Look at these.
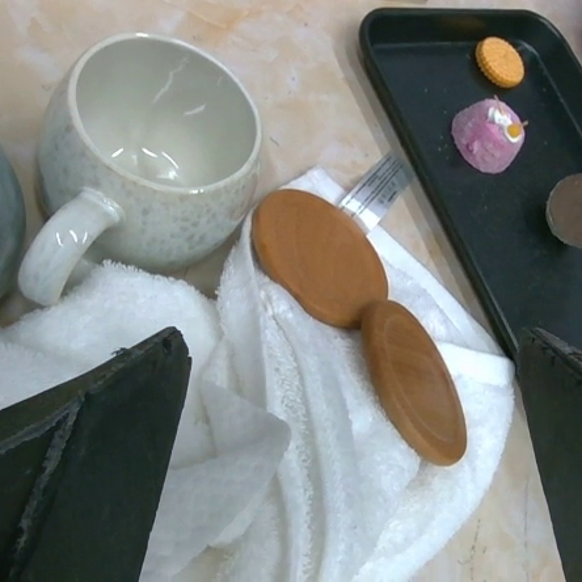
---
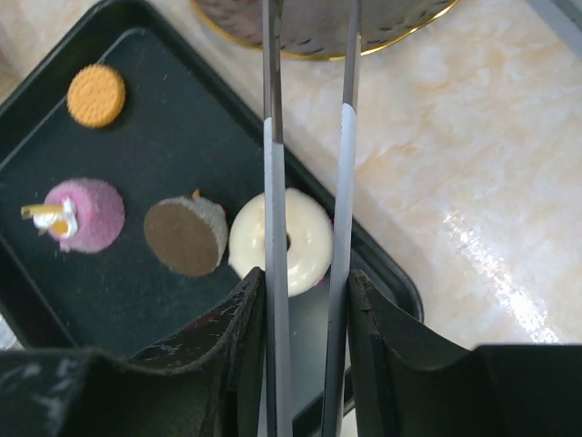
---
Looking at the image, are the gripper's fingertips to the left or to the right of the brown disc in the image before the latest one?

Left

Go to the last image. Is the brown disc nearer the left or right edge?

Left

